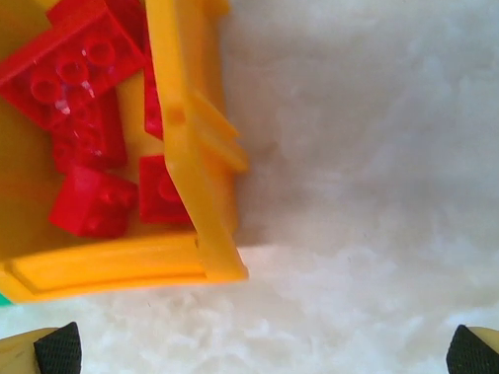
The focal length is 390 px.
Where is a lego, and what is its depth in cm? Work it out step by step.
Position in the image: (94, 205)
Edges: (60, 191), (128, 219)
Span in pixels = sqrt((128 - 60)**2 + (219 - 191)**2) = 74 px
Real span ~ 3.5 cm
Distance from the camera = focal length * real span / span in pixels = 390 * 3.5 / 74 = 18.4 cm
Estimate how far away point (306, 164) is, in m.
0.191
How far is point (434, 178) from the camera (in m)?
0.174
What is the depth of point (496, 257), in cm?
16.3
